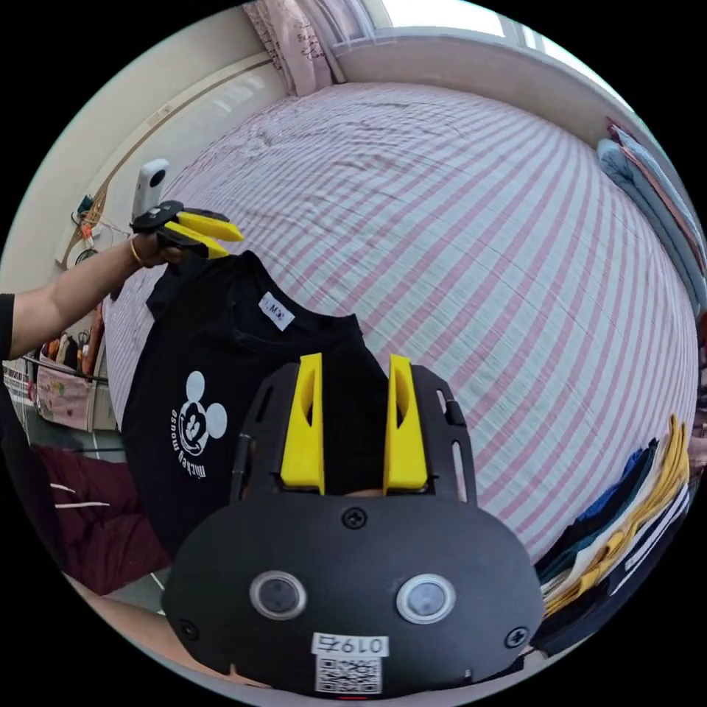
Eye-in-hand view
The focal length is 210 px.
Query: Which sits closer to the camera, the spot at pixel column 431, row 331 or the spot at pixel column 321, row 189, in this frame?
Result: The spot at pixel column 431, row 331 is in front.
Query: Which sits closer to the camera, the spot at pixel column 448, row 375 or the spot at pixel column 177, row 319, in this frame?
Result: The spot at pixel column 448, row 375 is in front.
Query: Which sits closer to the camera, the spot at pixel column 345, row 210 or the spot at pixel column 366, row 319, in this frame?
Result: The spot at pixel column 366, row 319 is in front.
